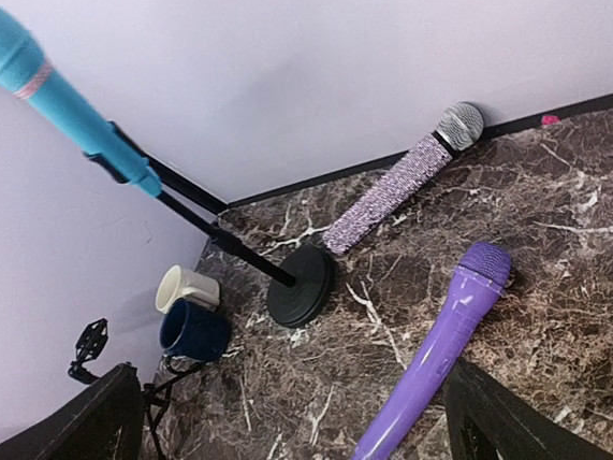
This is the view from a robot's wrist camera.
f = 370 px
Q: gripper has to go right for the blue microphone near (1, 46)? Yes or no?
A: no
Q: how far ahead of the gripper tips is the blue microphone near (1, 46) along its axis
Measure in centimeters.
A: 14.5 centimeters more.
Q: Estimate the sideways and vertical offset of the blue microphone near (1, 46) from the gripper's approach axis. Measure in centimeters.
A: The gripper should go 20.0 centimeters left and 10.5 centimeters up.
